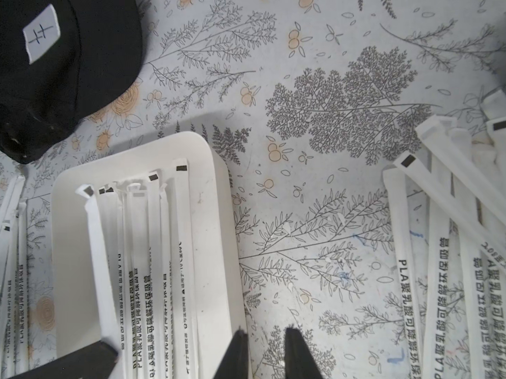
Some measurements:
Query: Lining up with the black cap — what's the left/right and up/down move for the gripper?
A: 0.242 metres to the right, 0.106 metres down
B: 0.242 metres to the left, 0.106 metres down
C: 0.242 metres to the left, 0.106 metres up
D: 0.242 metres to the right, 0.106 metres up
Result: C
Query: How far must the jaws travel forward to reach the level of the black cap?
A: 0.472 metres
B: 0.100 metres
C: 0.217 metres
Result: C
